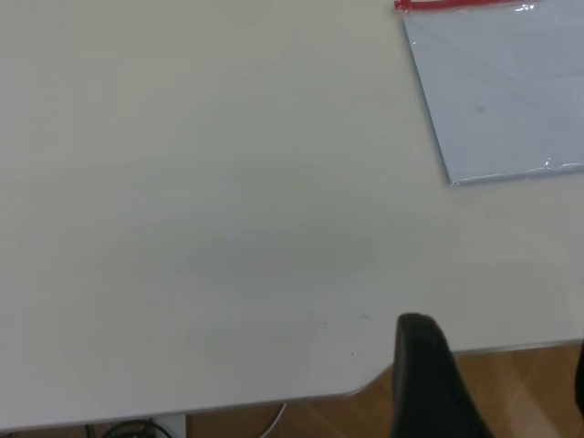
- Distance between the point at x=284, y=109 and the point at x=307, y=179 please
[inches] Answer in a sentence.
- The direct distance between the point at x=284, y=109 and the point at x=307, y=179 works out to 3.3 inches.
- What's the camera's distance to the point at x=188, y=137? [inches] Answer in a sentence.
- The point at x=188, y=137 lies at roughly 21.7 inches from the camera.
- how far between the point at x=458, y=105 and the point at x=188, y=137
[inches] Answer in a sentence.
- In the real scene, the point at x=458, y=105 and the point at x=188, y=137 are separated by 10.8 inches, point to point.
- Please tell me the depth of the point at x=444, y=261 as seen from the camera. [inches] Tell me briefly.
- The point at x=444, y=261 is at a depth of 19.9 inches.
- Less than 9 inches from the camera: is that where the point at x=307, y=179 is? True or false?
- false
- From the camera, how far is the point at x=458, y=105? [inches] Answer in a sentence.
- The picture puts the point at x=458, y=105 at a depth of 22.7 inches.
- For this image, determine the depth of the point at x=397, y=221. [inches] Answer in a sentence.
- The distance between the lens and the point at x=397, y=221 is 20.5 inches.
